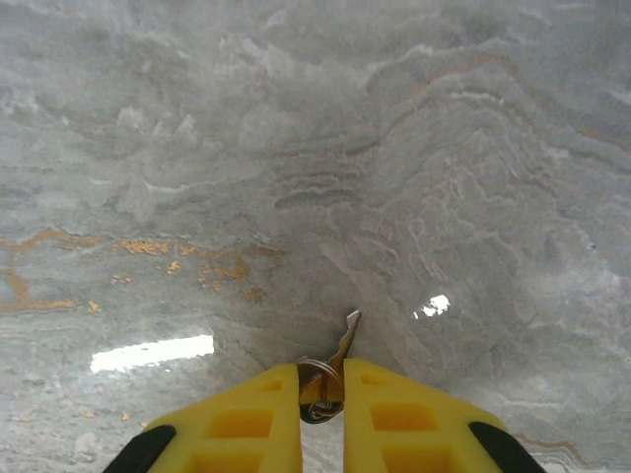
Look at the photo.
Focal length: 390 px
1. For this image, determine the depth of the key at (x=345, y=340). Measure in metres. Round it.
The key at (x=345, y=340) sits about 0.09 metres away.
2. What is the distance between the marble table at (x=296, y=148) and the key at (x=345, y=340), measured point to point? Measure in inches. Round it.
approx 2 inches
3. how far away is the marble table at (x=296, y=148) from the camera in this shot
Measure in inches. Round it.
The marble table at (x=296, y=148) sits about 3 inches away.
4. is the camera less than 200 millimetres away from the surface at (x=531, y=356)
Yep.
